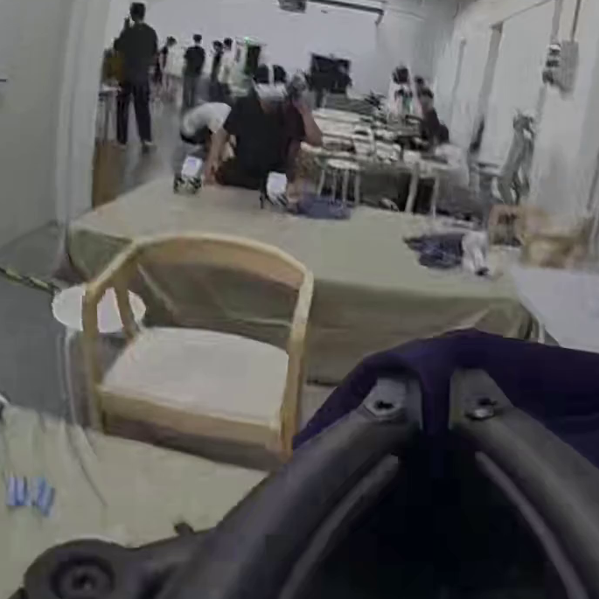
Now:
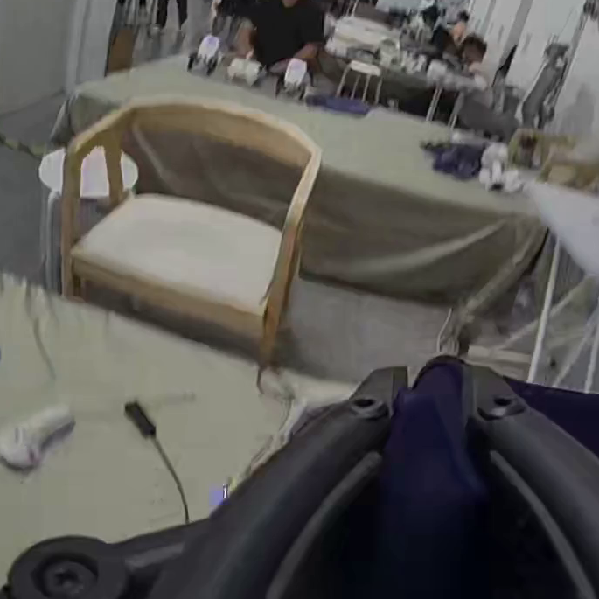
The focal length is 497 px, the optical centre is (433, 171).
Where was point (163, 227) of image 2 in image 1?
[178, 356]
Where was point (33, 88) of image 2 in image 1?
[26, 219]
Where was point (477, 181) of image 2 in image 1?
[462, 269]
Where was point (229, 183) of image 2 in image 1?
[228, 301]
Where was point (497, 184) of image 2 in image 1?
[480, 269]
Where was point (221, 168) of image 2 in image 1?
[219, 288]
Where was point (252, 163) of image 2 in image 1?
[250, 285]
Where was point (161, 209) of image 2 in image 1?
[173, 339]
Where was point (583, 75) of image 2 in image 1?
[551, 144]
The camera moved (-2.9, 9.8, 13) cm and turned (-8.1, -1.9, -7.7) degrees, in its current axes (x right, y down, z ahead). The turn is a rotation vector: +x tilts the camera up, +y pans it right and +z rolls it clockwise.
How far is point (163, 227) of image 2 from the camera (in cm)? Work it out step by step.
In image 1: (178, 356)
Lens distortion: too large to triangulate
Estimated depth ≈ 111.2 cm
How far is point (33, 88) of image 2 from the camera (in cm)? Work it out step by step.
In image 1: (26, 219)
Lens distortion: too large to triangulate
Estimated depth ≈ 240.8 cm
